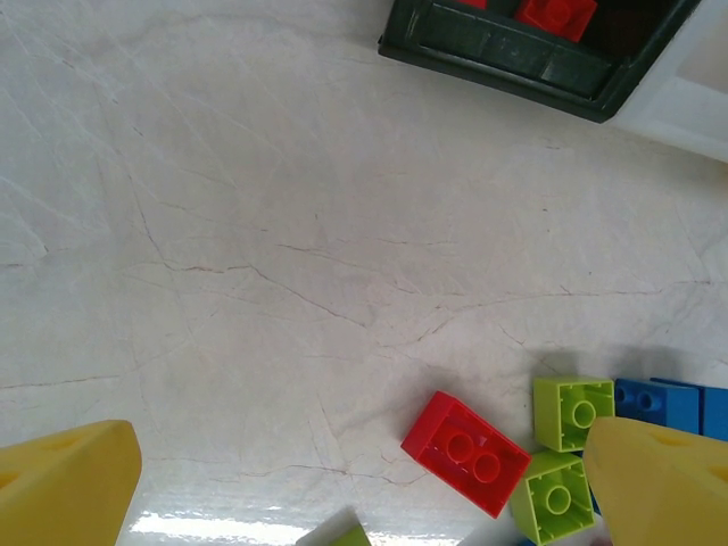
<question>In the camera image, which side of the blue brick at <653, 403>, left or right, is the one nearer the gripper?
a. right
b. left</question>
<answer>b.</answer>
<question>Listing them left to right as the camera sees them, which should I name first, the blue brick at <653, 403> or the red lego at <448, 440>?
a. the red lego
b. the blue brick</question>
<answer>a.</answer>
